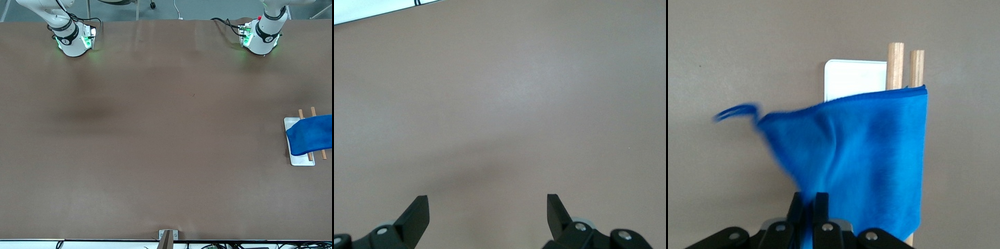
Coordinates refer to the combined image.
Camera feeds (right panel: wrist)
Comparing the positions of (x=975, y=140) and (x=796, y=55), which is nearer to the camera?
(x=796, y=55)

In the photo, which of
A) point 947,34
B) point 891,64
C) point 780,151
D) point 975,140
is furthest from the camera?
point 975,140

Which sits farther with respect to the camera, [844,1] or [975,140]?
[975,140]

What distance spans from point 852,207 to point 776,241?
0.081 m

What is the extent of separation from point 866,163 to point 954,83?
0.304 metres

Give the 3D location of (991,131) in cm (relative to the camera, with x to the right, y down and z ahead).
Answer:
(26.5, 1.2, 44.6)

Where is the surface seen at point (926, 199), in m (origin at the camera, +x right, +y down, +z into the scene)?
(0.146, 0.119, 0.421)

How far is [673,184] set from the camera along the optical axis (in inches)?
12.71

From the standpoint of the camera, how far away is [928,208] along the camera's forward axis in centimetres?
42.4

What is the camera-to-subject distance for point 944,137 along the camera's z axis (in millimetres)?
422

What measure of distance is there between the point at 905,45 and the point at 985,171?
0.832 feet

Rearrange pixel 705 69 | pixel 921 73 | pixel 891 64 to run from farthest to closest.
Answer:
pixel 705 69 → pixel 891 64 → pixel 921 73

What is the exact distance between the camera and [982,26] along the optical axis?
1.399 feet

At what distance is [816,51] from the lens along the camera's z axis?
14.10 inches

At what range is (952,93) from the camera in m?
0.420

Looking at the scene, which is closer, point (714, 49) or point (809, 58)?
point (714, 49)

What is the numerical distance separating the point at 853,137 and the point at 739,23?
0.805ft

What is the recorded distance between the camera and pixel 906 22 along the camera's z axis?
0.390 meters

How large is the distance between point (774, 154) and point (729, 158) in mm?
204

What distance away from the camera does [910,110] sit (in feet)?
0.613

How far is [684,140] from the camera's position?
0.322 m

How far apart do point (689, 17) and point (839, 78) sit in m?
0.203

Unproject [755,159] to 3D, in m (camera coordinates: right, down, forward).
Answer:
(-0.105, 0.047, 0.347)
